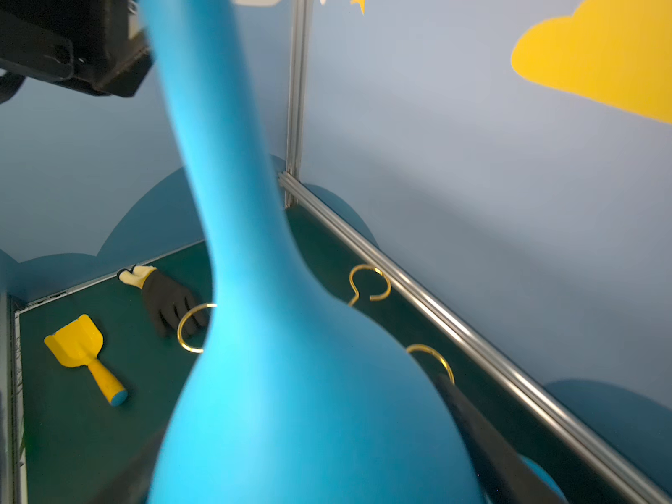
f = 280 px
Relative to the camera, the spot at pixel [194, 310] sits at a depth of 59.4 cm.
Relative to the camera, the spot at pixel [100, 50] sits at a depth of 13.7 cm.
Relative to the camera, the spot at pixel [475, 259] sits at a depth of 57.4 cm.
